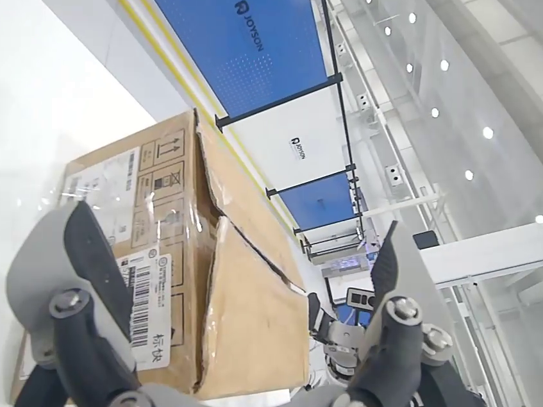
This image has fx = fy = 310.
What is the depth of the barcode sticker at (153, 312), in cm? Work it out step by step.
Physical size ≈ 8.4 cm
Opposite edges: (143, 250), (162, 368)
Size in pixels = sqrt((162 - 143)^2 + (368 - 250)^2) = 120 px
Distance from the camera = focal length * physical size / size in pixels = 310 * 8.4 / 120 = 21.7 cm
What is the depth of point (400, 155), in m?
6.16
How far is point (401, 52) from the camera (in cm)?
639.7
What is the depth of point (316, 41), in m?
2.19
